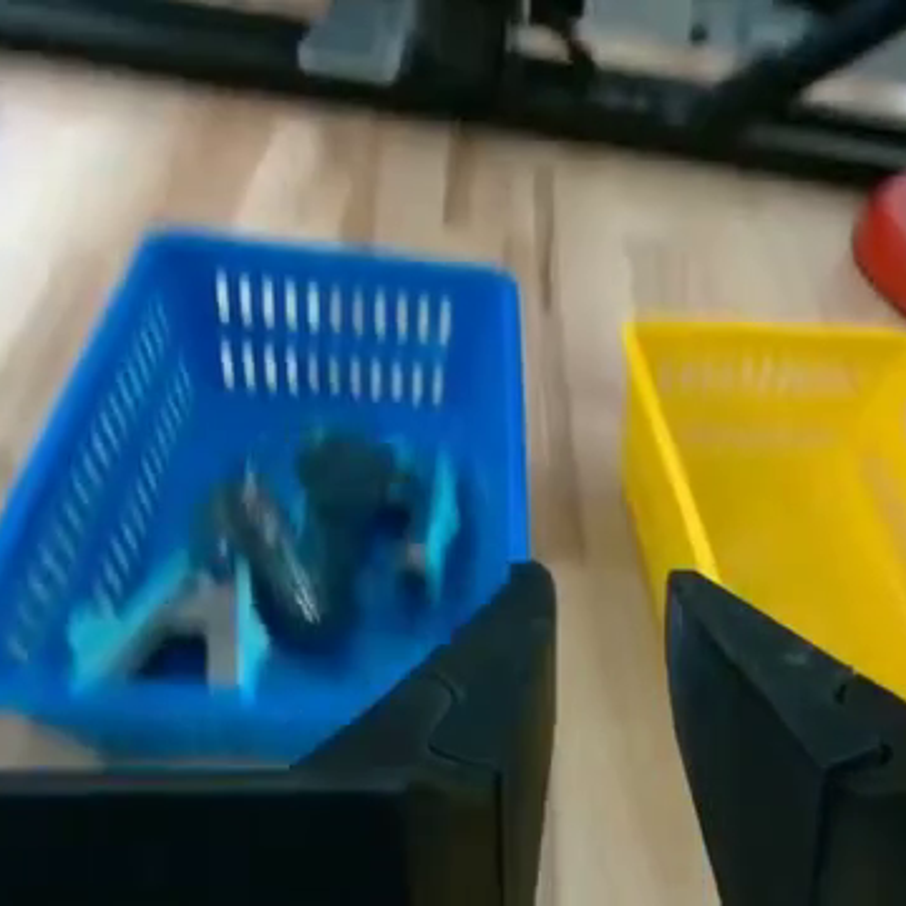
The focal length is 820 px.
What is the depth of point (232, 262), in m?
0.25
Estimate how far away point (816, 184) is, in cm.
46.7
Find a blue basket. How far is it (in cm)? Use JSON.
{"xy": [265, 343], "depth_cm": 27.1}
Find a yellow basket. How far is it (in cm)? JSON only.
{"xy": [829, 489], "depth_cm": 29.9}
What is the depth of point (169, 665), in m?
0.21
